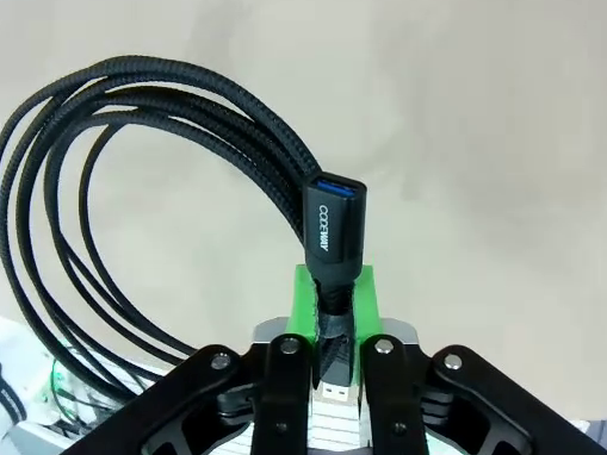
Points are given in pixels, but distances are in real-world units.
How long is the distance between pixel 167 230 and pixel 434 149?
0.654 ft

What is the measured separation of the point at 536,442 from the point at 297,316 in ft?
0.241

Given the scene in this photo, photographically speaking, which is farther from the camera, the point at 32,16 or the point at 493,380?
the point at 32,16

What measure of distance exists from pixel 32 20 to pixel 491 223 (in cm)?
37.0

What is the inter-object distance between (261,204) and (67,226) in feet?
0.607

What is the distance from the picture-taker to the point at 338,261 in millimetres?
128

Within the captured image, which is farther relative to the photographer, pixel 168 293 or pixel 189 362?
pixel 168 293

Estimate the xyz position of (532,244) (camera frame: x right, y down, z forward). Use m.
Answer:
(0.153, 0.012, 0.260)

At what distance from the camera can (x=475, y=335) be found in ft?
0.979

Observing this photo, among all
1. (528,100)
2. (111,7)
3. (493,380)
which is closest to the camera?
(493,380)

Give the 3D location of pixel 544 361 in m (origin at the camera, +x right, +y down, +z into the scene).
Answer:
(0.192, 0.109, 0.297)

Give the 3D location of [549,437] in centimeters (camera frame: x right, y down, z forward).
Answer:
(5.3, 4.6, 7.5)

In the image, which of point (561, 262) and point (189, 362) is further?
point (561, 262)

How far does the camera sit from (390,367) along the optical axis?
0.329ft

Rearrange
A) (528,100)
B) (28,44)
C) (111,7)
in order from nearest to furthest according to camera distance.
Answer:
(528,100), (111,7), (28,44)

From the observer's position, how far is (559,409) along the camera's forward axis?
315mm

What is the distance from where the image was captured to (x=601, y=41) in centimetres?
19.6

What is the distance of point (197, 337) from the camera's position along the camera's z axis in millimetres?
356

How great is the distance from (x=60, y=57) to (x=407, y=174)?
26.6 cm

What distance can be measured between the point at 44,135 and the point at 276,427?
13.2 centimetres

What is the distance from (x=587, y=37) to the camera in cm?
19.8

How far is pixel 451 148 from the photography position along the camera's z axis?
24.6cm

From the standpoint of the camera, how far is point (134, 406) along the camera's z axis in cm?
9.0
